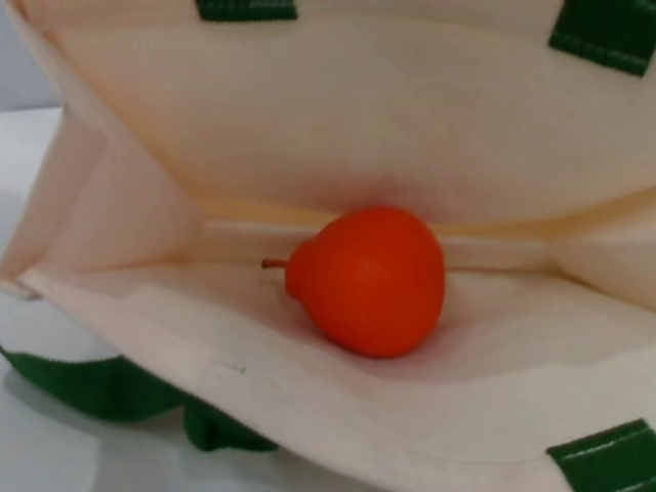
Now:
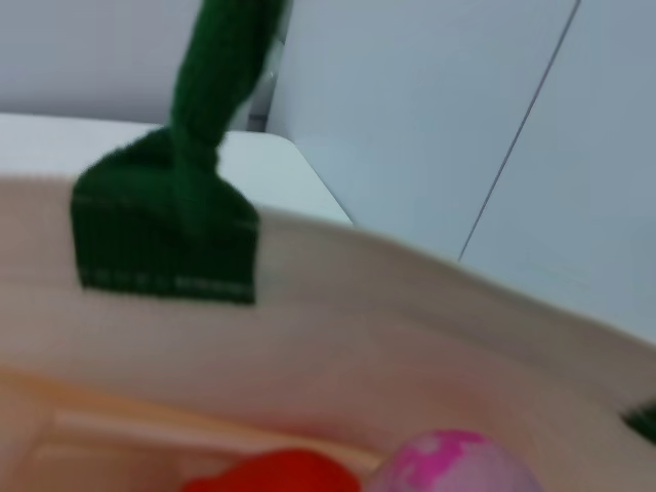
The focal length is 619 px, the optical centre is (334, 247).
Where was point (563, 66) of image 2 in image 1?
out of view
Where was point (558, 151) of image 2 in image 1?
out of view
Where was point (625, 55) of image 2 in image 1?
out of view
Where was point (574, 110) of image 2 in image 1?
out of view
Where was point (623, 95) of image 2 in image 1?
out of view
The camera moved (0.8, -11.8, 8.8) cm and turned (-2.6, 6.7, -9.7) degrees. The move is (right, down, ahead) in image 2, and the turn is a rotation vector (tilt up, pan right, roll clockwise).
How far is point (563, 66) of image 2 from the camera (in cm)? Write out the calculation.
In image 1: out of view, so can't triangulate
Estimated depth ≈ 37.0 cm
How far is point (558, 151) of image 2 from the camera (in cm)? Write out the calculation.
In image 1: out of view, so can't triangulate
Estimated depth ≈ 37.3 cm
